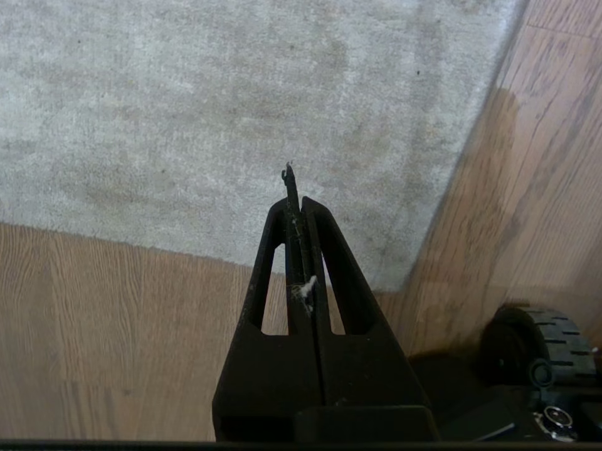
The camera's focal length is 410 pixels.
Input: Order point <191, 235> and point <463, 351> by distance to the camera: which is closest?
a) point <463, 351> b) point <191, 235>
Output: b
Input: Along the camera's optical axis, how much farther is point <592, 213> than point <23, 128>?
a) 4.3 cm b) 8.8 cm
Output: b
Input: What distance separates point <539, 146> from the camera?
a) 109.2 cm b) 50.0 cm
Output: b
Input: I'd like to know the distance between point <501, 108> and point <539, 146>.
a) 3.7 cm b) 6.9 cm
Output: b
Input: Let me know the depth of point <108, 49>.
a) 80.9 cm b) 155.6 cm c) 42.1 cm
Output: c
Input: I'm wondering how far point <23, 128> is from point <592, 213>.
a) 70.4 cm b) 48.0 cm c) 103.2 cm d) 151.3 cm
Output: a
